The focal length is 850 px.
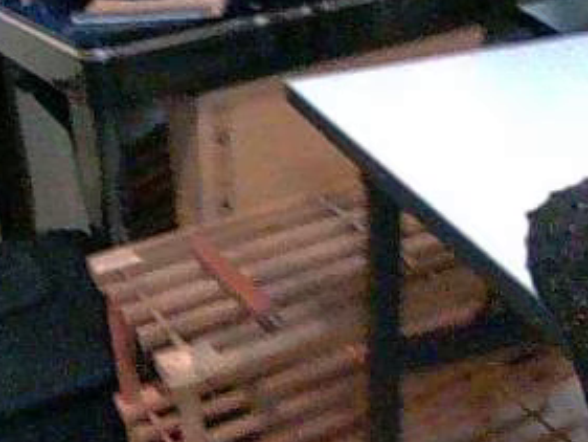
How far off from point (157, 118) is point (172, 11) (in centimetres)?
12.2

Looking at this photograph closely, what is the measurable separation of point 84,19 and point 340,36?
291 millimetres

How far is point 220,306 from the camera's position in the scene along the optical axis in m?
0.871

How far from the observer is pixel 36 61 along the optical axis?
0.984 meters

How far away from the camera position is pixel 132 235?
982 millimetres

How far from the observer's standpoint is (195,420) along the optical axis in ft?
2.668

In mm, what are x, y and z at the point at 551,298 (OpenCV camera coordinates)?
(31, 9, 107)

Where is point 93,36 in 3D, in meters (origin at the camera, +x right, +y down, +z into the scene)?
(-0.218, -0.201, 0.896)

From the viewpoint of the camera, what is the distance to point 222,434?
903 millimetres

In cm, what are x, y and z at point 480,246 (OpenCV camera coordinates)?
(9.1, 1.1, 43.7)

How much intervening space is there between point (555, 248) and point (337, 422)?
864 millimetres

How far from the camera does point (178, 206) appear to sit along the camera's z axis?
1.026 m

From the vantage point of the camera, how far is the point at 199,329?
2.823ft

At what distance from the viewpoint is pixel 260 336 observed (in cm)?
83.3

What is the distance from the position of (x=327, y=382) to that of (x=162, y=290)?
201 mm

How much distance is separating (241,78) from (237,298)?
0.248 metres

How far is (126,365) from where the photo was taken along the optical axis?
3.206 ft

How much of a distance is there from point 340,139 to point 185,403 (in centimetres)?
33.0
